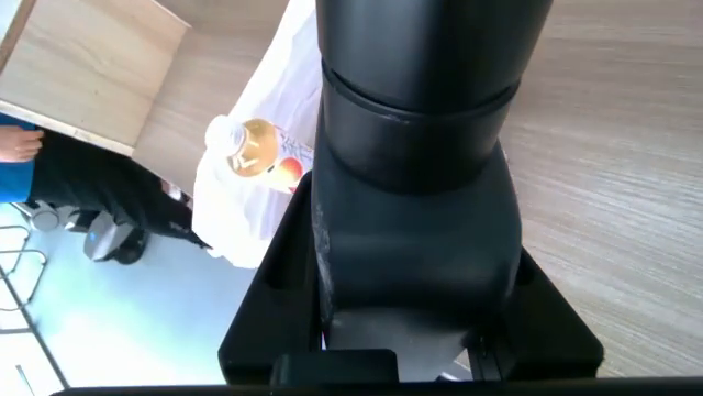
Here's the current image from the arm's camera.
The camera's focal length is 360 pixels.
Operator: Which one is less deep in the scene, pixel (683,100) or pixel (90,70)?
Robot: pixel (683,100)
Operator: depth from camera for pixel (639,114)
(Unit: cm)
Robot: 35 centimetres
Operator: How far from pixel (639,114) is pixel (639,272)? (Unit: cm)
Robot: 15 centimetres
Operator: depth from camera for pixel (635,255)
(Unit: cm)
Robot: 32 centimetres
